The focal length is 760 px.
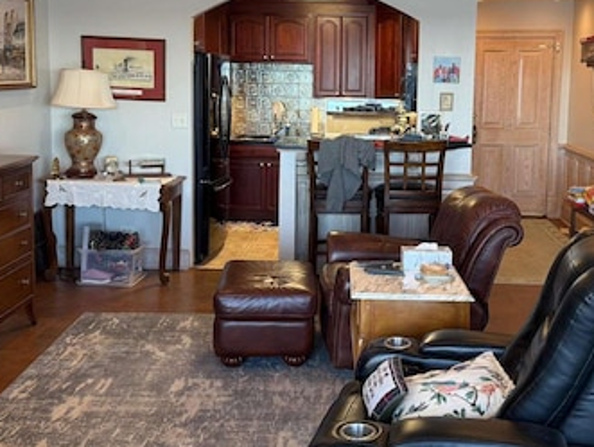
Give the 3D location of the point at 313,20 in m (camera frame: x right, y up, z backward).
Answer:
(0.17, 2.17, -8.04)

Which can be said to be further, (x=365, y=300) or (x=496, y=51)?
(x=496, y=51)

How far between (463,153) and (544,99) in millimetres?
2790

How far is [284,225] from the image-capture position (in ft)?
18.5

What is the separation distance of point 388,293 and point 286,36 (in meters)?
5.18

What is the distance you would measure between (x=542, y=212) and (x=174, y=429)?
239 inches

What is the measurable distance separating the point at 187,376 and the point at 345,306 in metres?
0.89

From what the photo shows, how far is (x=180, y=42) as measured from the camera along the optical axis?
587cm

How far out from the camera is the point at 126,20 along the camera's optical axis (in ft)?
19.3

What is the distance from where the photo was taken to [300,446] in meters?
3.31

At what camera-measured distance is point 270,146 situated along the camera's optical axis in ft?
26.5

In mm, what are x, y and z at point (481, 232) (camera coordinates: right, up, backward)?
(936, -44, -3830)

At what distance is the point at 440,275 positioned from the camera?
3.56 metres

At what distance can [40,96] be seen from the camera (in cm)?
584

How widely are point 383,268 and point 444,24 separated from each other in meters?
2.64

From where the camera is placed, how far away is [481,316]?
154 inches

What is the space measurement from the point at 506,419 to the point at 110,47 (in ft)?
15.3

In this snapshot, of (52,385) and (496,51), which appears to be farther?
(496,51)

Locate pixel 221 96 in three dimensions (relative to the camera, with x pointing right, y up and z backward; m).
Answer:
(-0.67, 1.15, -6.87)

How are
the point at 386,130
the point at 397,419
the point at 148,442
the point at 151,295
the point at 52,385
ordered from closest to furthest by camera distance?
1. the point at 397,419
2. the point at 148,442
3. the point at 52,385
4. the point at 151,295
5. the point at 386,130

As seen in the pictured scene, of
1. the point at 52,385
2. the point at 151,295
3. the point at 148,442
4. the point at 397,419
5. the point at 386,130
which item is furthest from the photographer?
the point at 386,130

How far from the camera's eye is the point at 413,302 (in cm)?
354

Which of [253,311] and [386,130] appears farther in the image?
[386,130]
